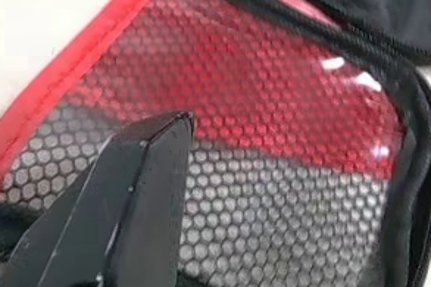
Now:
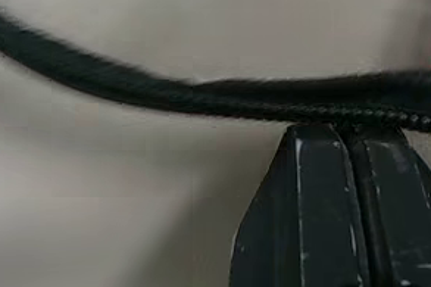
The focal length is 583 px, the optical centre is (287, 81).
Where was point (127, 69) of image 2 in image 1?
out of view
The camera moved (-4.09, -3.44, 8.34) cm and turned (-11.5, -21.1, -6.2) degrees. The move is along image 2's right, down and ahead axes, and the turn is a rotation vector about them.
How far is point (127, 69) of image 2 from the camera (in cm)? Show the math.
In image 1: out of view, so can't triangulate
Depth by eye ≈ 9.7 cm
